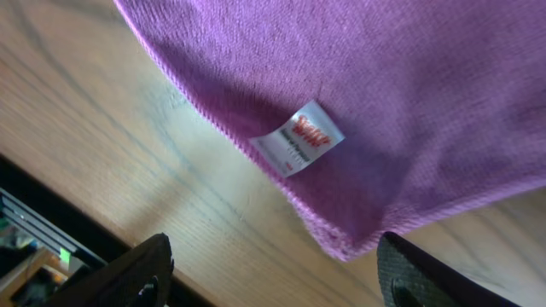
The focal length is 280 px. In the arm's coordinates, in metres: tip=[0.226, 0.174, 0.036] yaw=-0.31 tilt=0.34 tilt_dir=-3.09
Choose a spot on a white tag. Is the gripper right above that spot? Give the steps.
White tag: pixel (293, 146)
Going straight down, the gripper lands at: (303, 171)
Error right in the picture ≈ -0.003 m
Error up in the picture ≈ 0.021 m
Picture right, in the arm's axes = (cos(yaw), sin(yaw)) = (cos(-0.31), sin(-0.31)) = (0.952, -0.305)
Picture up, in the arm's axes = (-sin(yaw), cos(yaw)) = (0.305, 0.952)
Move = error right × picture right + error up × picture up = -0.003 × (0.952, -0.305) + 0.021 × (0.305, 0.952) = (0.004, 0.021) m
New position = tip + move = (0.226, 0.174) + (0.004, 0.021) = (0.230, 0.195) m
Distance to move = √(0.004² + 0.021²) = 0.021 m
Lined up (within 0.02 m)? 0.021 ≥ 0.02, so no
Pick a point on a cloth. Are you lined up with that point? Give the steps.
Cloth: pixel (420, 71)
Going straight down, the gripper lands at: (303, 171)
Error right in the picture ≈ 0.039 m
Error up in the picture ≈ 0.053 m
Picture right, in the arm's axes = (cos(yaw), sin(yaw)) = (cos(-0.31), sin(-0.31)) = (0.952, -0.305)
Picture up, in the arm's axes = (-sin(yaw), cos(yaw)) = (0.305, 0.952)
Move = error right × picture right + error up × picture up = 0.039 × (0.952, -0.305) + 0.053 × (0.305, 0.952) = (0.053, 0.039) m
New position = tip + move = (0.226, 0.174) + (0.053, 0.039) = (0.279, 0.213) m
Distance to move = √(0.053² + 0.039²) = 0.066 m
Lined up (within 0.02 m)? 0.066 ≥ 0.02, so no
